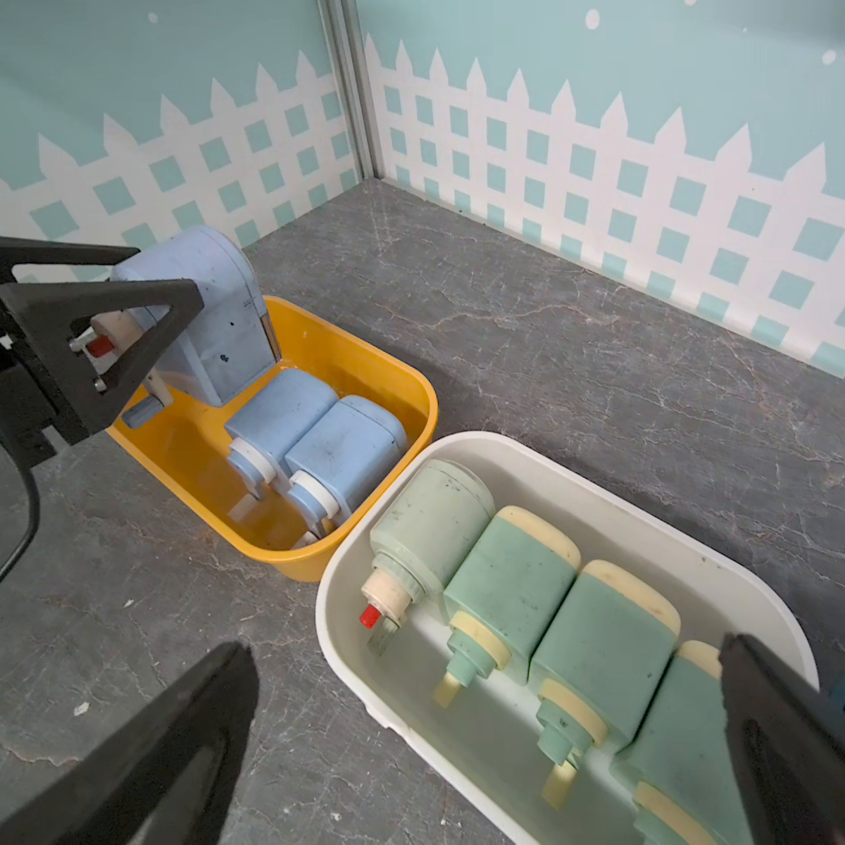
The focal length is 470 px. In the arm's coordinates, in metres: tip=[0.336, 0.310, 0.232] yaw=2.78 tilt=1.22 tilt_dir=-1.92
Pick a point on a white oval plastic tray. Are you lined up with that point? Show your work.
White oval plastic tray: pixel (476, 741)
Where the gripper would land, going straight down: (494, 791)
Error right in the image ≈ -0.011 m
Error up in the image ≈ 0.029 m
Image right, in the arm's axes = (cos(yaw), sin(yaw)) = (cos(2.78), sin(2.78)) = (-0.935, 0.354)
Image up, in the arm's axes = (-sin(yaw), cos(yaw)) = (-0.354, -0.935)
Move = error right · image right + error up · image up = -0.011 · (-0.935, 0.354) + 0.029 · (-0.354, -0.935) = (0.000, -0.031) m
Goal = tip + move = (0.336, 0.310) + (0.000, -0.031) = (0.336, 0.279) m
Distance to move = √(0.000² + (-0.031)²) = 0.031 m
Lined up (within 0.02 m)? 0.031 ≥ 0.02, so no
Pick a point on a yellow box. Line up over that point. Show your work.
Yellow box: pixel (180, 444)
Where the gripper would land, going straight down: (494, 791)
Error right in the image ≈ -0.265 m
Error up in the image ≈ 0.226 m
Image right, in the arm's axes = (cos(yaw), sin(yaw)) = (cos(2.78), sin(2.78)) = (-0.935, 0.354)
Image up, in the arm's axes = (-sin(yaw), cos(yaw)) = (-0.354, -0.935)
Move = error right · image right + error up · image up = -0.265 · (-0.935, 0.354) + 0.226 · (-0.354, -0.935) = (0.168, -0.305) m
Goal = tip + move = (0.336, 0.310) + (0.168, -0.305) = (0.504, 0.005) m
Distance to move = √(0.168² + (-0.305)²) = 0.348 m
Already lined up (within 0.02 m)? 0.348 ≥ 0.02, so no
